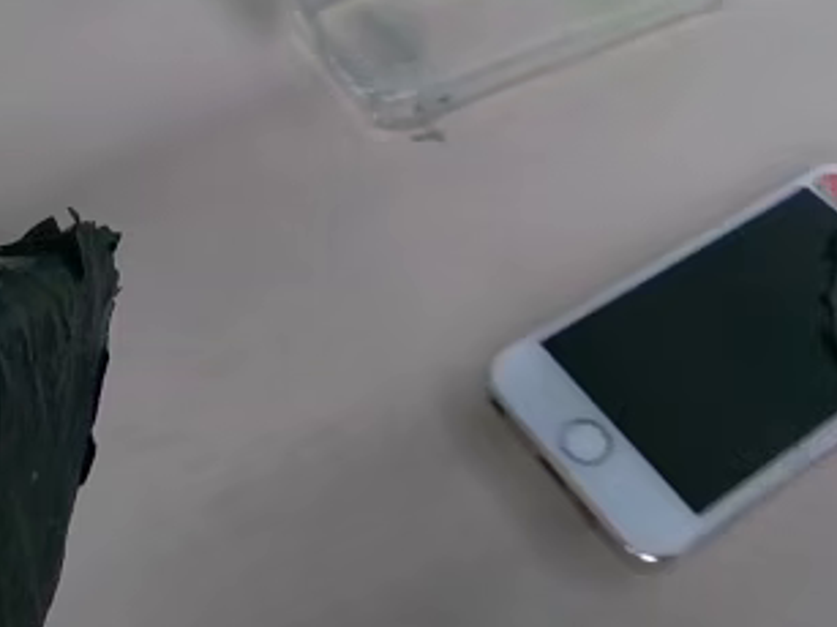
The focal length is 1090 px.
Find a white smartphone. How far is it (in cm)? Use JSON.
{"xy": [685, 391], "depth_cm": 21.9}
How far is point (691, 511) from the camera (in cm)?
20.3
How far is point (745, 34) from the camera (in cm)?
30.3
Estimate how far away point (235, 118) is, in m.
0.28
